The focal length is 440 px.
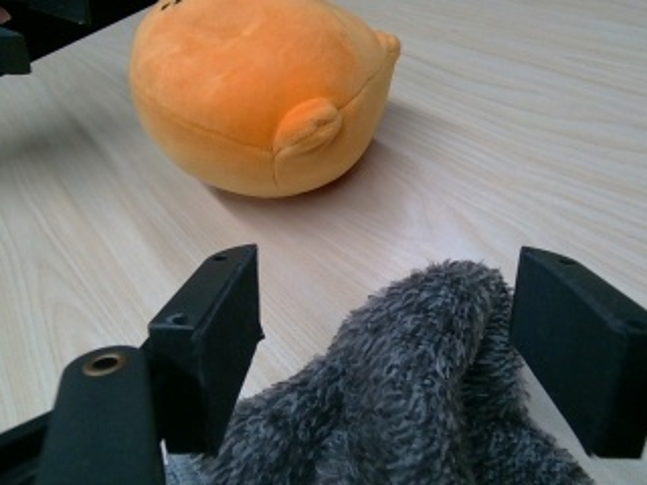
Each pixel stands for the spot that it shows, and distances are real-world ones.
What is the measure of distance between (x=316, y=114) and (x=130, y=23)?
18.22 inches

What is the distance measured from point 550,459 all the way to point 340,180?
0.18 metres

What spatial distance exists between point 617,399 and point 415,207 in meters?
0.18

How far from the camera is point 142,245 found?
10.56 inches

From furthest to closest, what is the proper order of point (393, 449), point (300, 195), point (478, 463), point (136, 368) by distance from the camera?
1. point (300, 195)
2. point (478, 463)
3. point (393, 449)
4. point (136, 368)

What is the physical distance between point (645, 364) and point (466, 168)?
0.649ft

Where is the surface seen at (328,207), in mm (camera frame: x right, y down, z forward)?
(3, -21, 255)

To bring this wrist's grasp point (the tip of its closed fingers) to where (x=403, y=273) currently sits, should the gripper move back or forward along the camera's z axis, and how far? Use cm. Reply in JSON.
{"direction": "forward", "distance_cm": 10.2}

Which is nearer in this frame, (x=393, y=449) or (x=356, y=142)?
(x=393, y=449)

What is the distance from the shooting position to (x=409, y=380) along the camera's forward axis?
10.1 centimetres

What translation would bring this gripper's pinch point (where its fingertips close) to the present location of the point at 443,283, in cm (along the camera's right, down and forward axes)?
(1.8, 0.4, 0.3)

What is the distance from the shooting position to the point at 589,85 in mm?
276

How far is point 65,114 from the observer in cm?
40.9

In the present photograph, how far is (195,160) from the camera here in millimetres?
227

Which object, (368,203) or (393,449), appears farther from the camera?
(368,203)

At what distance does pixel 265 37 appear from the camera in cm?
20.2

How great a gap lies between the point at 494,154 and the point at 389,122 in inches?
3.02

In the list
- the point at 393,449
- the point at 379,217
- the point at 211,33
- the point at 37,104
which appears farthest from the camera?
the point at 37,104

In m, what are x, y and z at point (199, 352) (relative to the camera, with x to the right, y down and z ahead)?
(-0.019, 0.017, 0.069)

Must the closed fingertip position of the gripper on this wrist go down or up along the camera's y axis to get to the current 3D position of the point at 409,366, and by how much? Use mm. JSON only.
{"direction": "down", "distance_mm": 23}

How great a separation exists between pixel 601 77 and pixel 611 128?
55 millimetres

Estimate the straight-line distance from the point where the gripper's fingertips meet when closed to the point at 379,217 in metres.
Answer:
0.13

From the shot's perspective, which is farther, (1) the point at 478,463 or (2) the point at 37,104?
(2) the point at 37,104

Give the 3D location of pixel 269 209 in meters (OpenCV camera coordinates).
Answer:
(-0.032, -0.020, 0.266)

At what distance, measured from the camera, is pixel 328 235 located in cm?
24.1

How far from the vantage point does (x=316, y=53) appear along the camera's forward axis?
0.20 m

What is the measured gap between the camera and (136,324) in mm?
229
